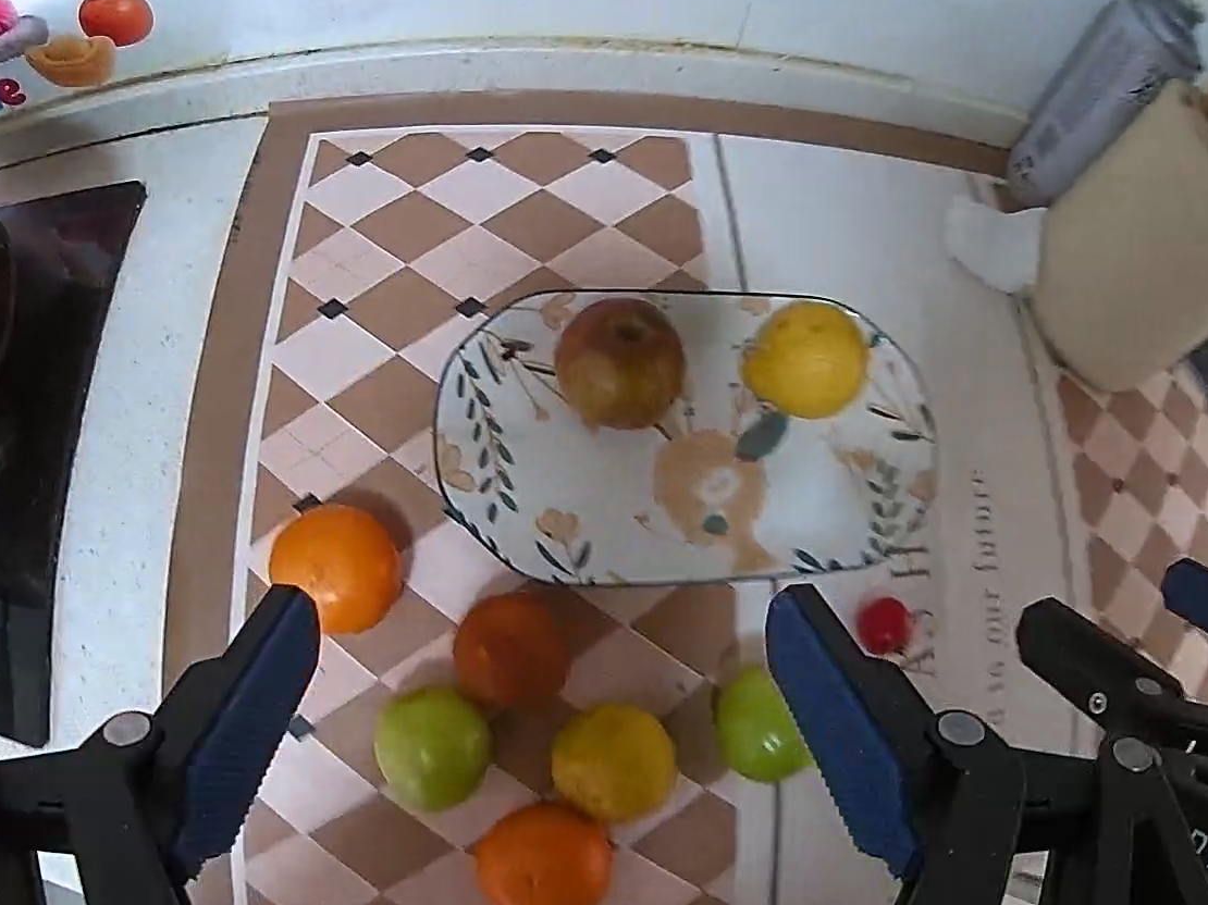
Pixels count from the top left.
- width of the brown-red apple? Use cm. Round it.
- 6 cm
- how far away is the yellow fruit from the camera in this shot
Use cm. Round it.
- 31 cm
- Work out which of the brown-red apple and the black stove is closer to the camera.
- The brown-red apple
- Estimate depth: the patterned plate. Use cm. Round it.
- 33 cm
